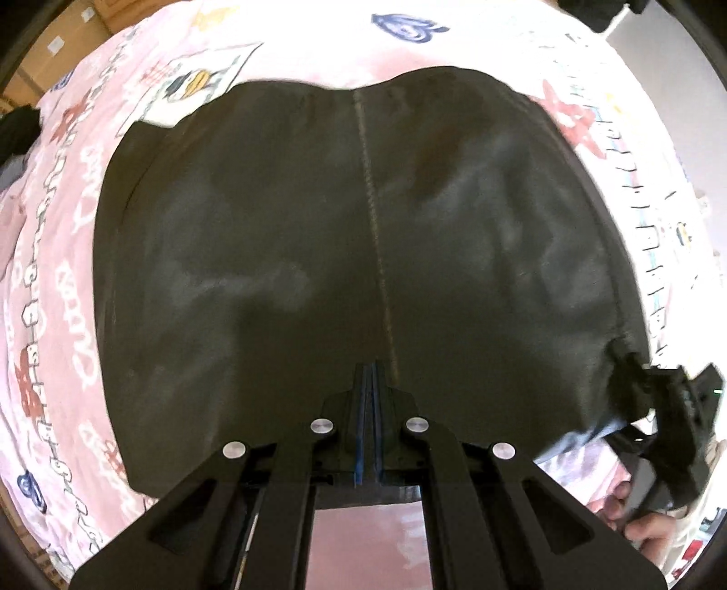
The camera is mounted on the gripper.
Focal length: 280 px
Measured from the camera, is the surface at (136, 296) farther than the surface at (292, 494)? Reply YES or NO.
YES.
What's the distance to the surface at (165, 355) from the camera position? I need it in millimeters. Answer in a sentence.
It's roughly 173 millimeters from the lens.
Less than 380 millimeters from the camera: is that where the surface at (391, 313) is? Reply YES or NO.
YES.
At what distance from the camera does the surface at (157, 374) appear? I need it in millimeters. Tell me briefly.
Roughly 170 millimeters.
